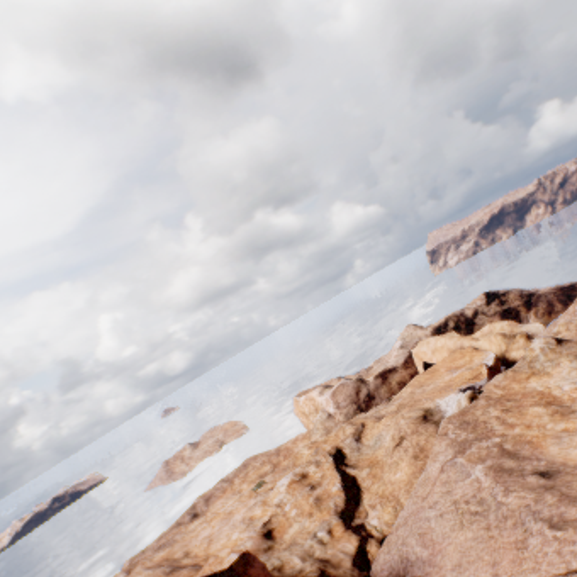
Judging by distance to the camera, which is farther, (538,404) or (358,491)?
(358,491)

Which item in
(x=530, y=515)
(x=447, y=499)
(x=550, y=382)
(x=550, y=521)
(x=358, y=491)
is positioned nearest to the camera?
(x=550, y=521)

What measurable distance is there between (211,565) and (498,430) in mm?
20047

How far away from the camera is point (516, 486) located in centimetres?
2597

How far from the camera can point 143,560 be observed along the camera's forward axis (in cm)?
4998

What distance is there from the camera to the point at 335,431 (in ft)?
187

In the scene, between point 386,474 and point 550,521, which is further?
point 386,474

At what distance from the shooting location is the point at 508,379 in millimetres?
42629

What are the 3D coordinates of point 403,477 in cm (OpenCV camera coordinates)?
(888, 1487, 3966)

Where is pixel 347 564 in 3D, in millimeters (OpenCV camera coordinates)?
(3730, 18184, 32947)

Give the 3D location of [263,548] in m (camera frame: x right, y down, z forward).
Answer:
(-2.01, 20.93, 41.29)

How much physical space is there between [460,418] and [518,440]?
294 inches

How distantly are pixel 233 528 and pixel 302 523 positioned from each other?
884cm

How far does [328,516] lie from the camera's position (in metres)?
39.3

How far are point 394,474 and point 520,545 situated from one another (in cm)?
1926

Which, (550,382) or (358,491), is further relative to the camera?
(358,491)

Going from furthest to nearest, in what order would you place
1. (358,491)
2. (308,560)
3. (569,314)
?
1. (569,314)
2. (358,491)
3. (308,560)

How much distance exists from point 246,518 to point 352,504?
467 inches

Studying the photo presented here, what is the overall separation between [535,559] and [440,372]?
42.6 m

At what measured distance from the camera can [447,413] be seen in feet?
144

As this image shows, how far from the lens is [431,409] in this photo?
45.3 meters

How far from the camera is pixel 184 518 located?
66598mm

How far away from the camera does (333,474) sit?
4606cm
